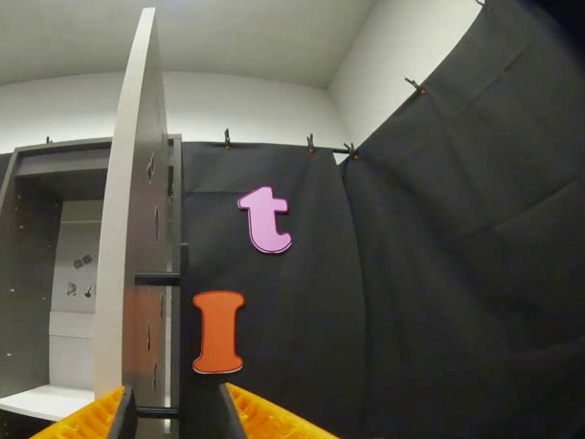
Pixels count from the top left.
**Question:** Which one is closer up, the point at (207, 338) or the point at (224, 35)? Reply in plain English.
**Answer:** The point at (207, 338) is nearer.

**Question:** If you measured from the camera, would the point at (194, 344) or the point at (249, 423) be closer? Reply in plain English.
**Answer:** the point at (249, 423)

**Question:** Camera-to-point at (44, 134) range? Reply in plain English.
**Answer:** Somewhere near 44.3 inches.

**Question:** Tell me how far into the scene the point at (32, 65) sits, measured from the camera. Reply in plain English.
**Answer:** It's about 47.6 inches away.

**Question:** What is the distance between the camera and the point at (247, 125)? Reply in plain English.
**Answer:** Approximately 62.0 inches.

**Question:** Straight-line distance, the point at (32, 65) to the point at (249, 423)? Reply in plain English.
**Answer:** My estimate is 89.7 inches.

